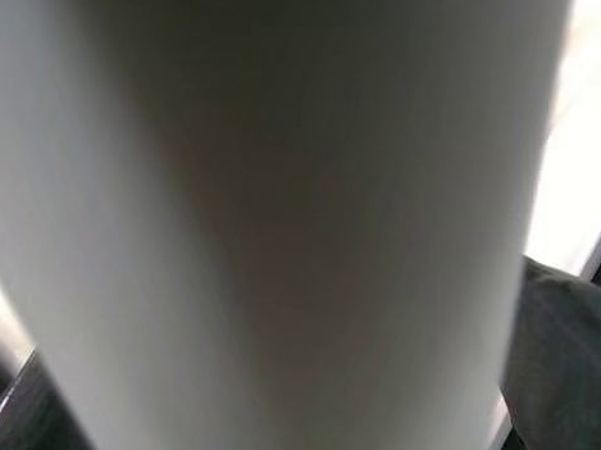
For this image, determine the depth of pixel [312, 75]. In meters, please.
It's roughly 0.033 metres from the lens.
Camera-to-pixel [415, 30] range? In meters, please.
0.036 metres or so.
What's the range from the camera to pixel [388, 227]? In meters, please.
Roughly 0.047 metres from the viewpoint.
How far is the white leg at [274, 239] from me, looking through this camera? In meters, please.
0.037 metres, roughly.
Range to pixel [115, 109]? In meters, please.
The depth is 0.034 metres.
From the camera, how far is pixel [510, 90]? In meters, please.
Approximately 0.066 metres.
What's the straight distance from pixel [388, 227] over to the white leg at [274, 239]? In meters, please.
Approximately 0.014 metres.
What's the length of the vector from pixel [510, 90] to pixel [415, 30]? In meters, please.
Just about 0.035 metres.
